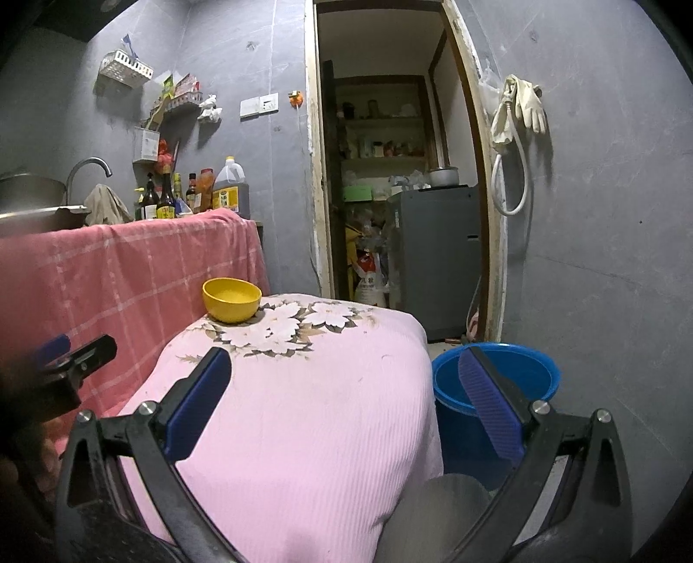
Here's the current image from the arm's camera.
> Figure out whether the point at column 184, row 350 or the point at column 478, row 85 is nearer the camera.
point at column 184, row 350
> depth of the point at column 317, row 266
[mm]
1008
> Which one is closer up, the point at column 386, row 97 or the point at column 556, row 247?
point at column 556, row 247
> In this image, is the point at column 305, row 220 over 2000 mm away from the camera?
No.
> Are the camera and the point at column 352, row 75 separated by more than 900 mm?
Yes.
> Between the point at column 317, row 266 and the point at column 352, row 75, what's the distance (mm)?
2006
